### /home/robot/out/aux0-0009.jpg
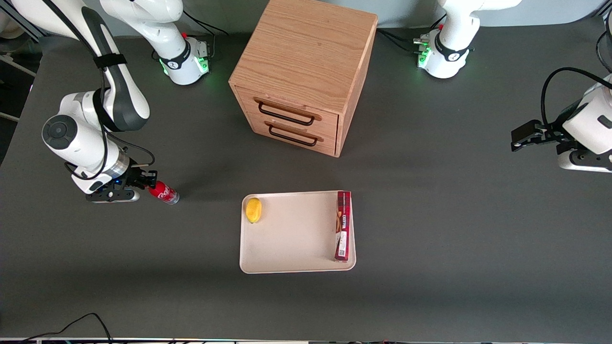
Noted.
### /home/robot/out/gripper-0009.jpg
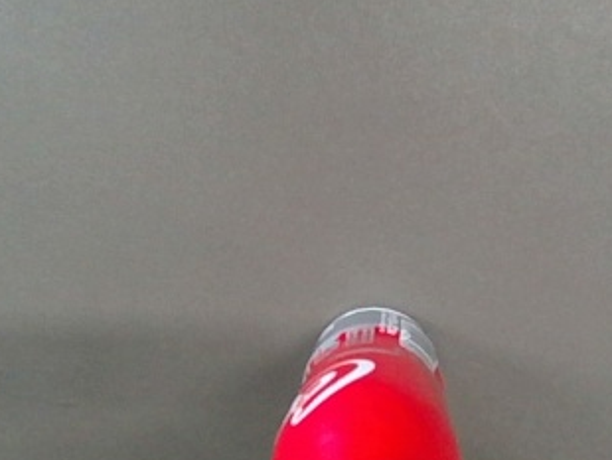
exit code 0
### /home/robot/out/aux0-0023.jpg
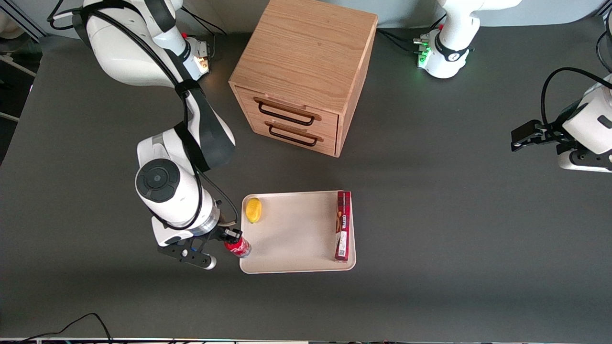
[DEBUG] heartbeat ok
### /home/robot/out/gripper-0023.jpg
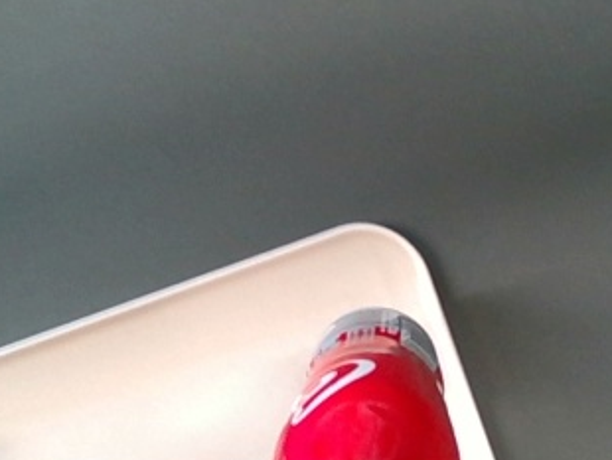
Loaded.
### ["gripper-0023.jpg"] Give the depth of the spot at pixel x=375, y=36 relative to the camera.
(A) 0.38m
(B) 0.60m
(A) 0.38m

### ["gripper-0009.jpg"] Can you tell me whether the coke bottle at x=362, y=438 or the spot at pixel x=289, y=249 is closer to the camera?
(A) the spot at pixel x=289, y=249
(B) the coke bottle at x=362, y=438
(B) the coke bottle at x=362, y=438

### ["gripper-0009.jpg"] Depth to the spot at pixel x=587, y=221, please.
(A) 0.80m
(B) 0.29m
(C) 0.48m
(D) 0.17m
(B) 0.29m

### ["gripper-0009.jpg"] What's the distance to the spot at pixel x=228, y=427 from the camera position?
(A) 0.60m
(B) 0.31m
(B) 0.31m

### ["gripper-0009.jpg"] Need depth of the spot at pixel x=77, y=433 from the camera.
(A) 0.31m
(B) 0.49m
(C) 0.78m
(A) 0.31m

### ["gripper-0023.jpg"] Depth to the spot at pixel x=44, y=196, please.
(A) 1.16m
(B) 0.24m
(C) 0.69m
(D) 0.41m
(D) 0.41m

